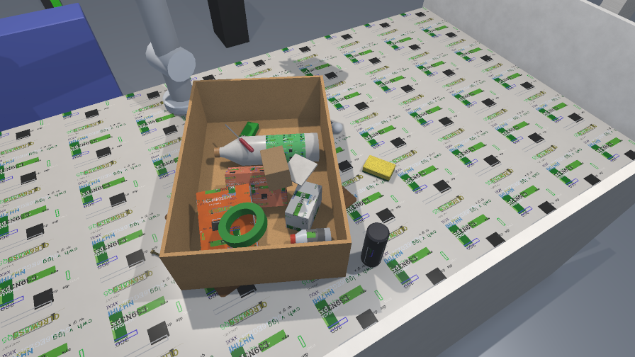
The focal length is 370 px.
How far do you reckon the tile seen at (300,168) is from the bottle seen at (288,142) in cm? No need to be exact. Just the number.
16
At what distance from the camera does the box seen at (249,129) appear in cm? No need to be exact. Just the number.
121
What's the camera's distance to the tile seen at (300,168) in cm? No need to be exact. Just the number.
96
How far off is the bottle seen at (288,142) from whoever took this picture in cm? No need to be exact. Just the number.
109
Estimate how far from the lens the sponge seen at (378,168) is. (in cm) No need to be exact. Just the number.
112
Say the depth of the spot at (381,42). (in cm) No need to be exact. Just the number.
161
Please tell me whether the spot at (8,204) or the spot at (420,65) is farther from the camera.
spot at (420,65)
